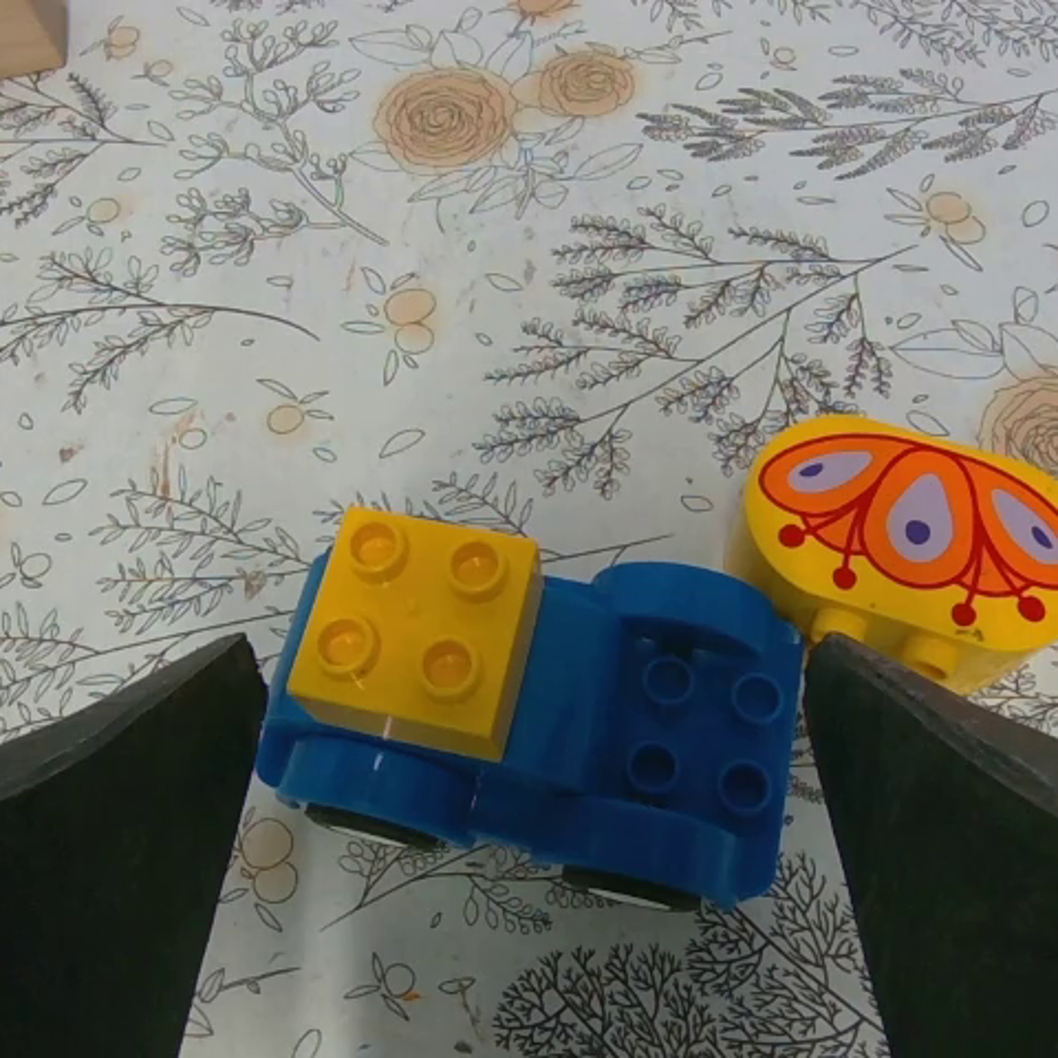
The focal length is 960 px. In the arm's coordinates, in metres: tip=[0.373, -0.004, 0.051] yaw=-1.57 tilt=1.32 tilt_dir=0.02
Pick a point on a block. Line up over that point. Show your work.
Block: at (424, 611)
Where the gripper would land: (528, 656)
Offset right in the image ≈ -0.015 m
Offset up in the image ≈ 0.004 m
Image right, in the arm's axes = (cos(yaw), sin(yaw)) = (cos(-1.57), sin(-1.57)) = (0.001, -1.000)
Image up, in the arm's axes = (-sin(yaw), cos(yaw)) = (1.000, 0.001)
Move = offset right · image right + offset up · image up = -0.015 · (0.001, -1.000) + 0.004 · (1.000, 0.001) = (0.004, 0.015) m
Target = tip + move = (0.373, -0.004) + (0.004, 0.015) = (0.377, 0.011) m
Length of the move = √(0.004² + 0.015²) = 0.016 m
Lined up to begin with (within 0.02 m)? 0.016 < 0.02, so yes
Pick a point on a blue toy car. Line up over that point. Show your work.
Blue toy car: at (638, 783)
Where the gripper would land: (528, 656)
Offset right in the image ≈ 0.017 m
Offset up in the image ≈ -0.015 m
Image right, in the arm's axes = (cos(yaw), sin(yaw)) = (cos(-1.57), sin(-1.57)) = (0.001, -1.000)
Image up, in the arm's axes = (-sin(yaw), cos(yaw)) = (1.000, 0.001)
Move = offset right · image right + offset up · image up = 0.017 · (0.001, -1.000) + (-0.015) · (1.000, 0.001) = (-0.015, -0.017) m
Target = tip + move = (0.373, -0.004) + (-0.015, -0.017) = (0.358, -0.021) m
Length of the move = √((-0.015)² + (-0.017)²) = 0.023 m
Lined up to begin with (within 0.02 m)? 0.023 ≥ 0.02, so no
